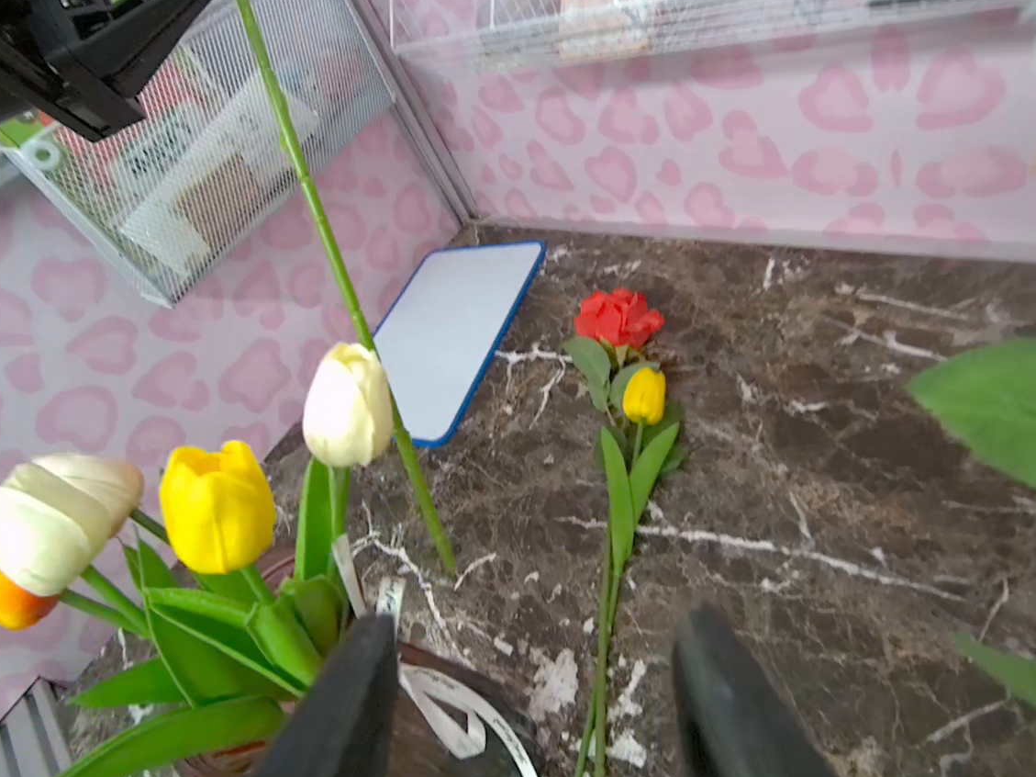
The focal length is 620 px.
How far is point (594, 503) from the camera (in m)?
0.510
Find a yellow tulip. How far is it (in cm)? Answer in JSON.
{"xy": [214, 492], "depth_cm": 19.9}
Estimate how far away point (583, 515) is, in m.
0.507
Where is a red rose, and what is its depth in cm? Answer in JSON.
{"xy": [618, 320], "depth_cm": 57.8}
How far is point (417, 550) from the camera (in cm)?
55.5
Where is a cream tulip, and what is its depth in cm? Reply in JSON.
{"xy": [349, 408], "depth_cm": 23.9}
